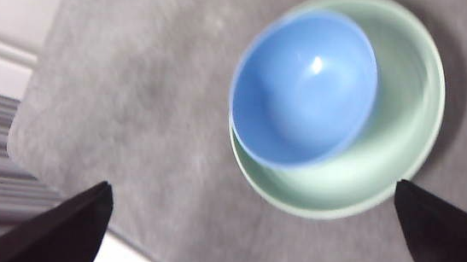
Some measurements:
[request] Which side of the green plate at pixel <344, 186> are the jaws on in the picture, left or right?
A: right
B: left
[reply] B
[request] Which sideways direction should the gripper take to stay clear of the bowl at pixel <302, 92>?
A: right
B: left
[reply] B
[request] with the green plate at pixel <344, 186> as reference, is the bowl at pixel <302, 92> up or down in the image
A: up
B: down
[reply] A
